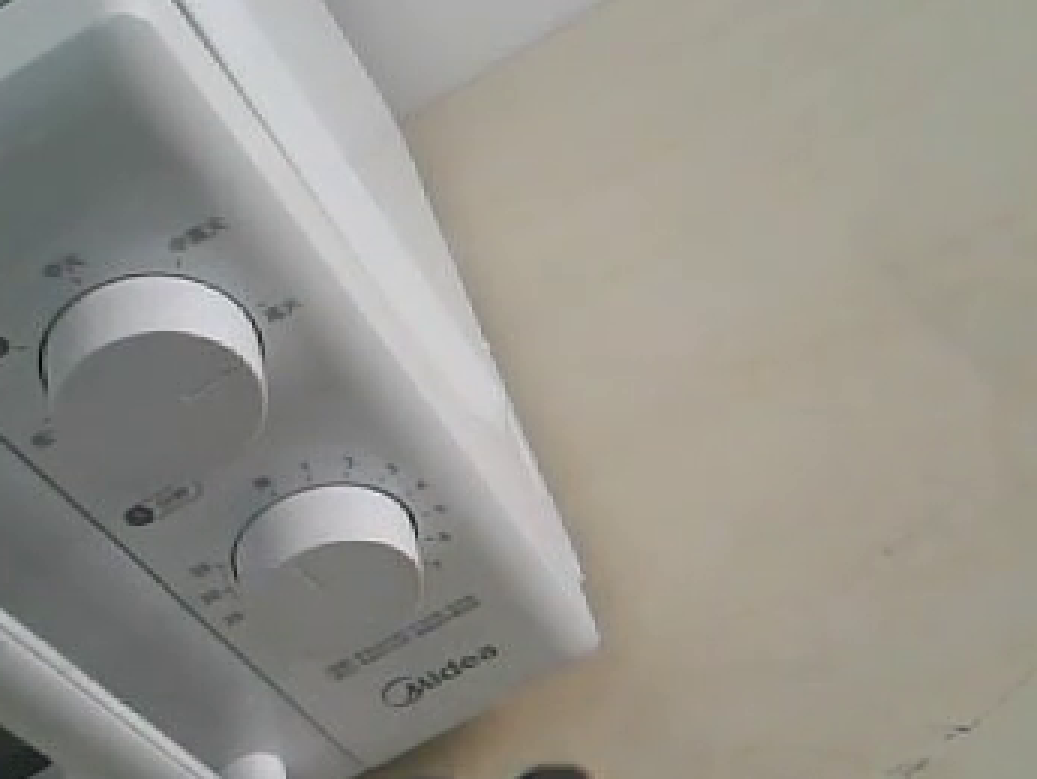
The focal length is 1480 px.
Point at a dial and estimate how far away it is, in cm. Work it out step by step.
Pixel: (157, 362)
Edge pixels: (49, 400), (262, 357)
Apparent size = sqrt((262 - 49)**2 + (400 - 357)**2) = 217 px
Real size ~ 4.3 cm
Distance from the camera = focal length * real size / apparent size = 1480 * 4.3 / 217 = 29.3 cm
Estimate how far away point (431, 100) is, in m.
0.67
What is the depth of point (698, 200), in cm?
56.4
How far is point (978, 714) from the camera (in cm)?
39.3
